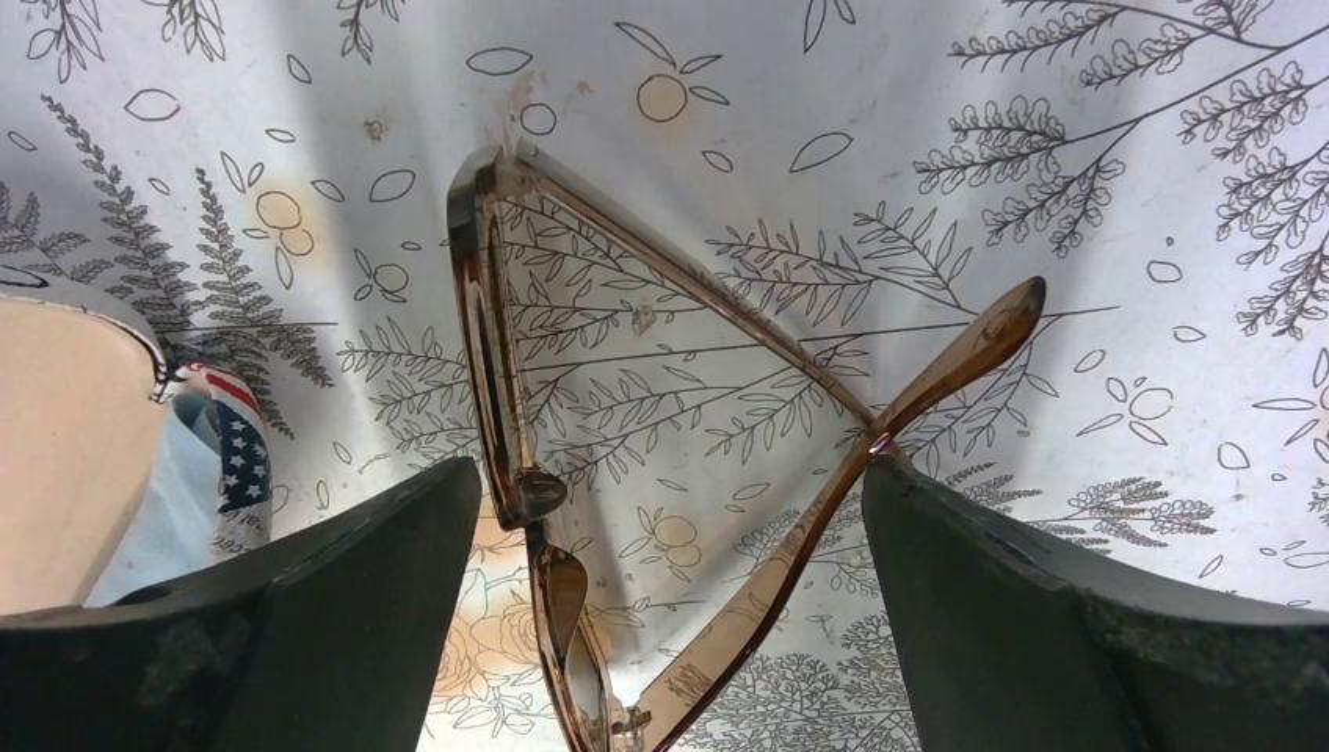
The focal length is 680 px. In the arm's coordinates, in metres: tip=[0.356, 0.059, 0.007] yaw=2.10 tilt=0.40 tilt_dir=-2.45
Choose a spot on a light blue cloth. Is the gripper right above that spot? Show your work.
Light blue cloth: pixel (163, 552)
Where the gripper would land: (668, 456)
Gap right in the image ≈ -0.112 m
Gap up in the image ≈ -0.015 m
Image right, in the arm's axes = (cos(yaw), sin(yaw)) = (cos(2.10), sin(2.10)) = (-0.505, 0.863)
Image up, in the arm's axes = (-sin(yaw), cos(yaw)) = (-0.863, -0.505)
Move = gap right × image right + gap up × image up = -0.112 × (-0.505, 0.863) + (-0.015) × (-0.863, -0.505) = (0.070, -0.089) m
New position = tip + move = (0.356, 0.059) + (0.070, -0.089) = (0.426, -0.030) m
Length of the move = √(0.070² + (-0.089)²) = 0.113 m
Lined up (within 0.02 m)? 0.113 ≥ 0.02, so no
